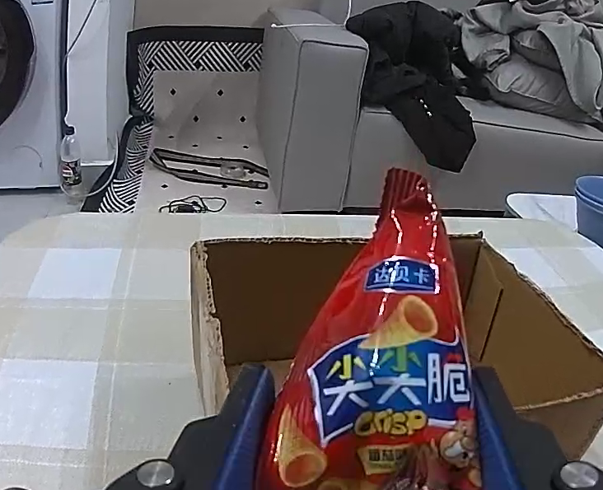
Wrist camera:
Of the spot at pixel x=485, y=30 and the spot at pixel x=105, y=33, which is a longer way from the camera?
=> the spot at pixel x=485, y=30
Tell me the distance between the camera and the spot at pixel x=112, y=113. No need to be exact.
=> 2.0 m
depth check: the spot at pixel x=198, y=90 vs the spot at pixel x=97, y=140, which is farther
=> the spot at pixel x=198, y=90
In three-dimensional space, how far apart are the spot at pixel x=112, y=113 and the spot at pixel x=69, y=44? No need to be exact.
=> 0.4 m
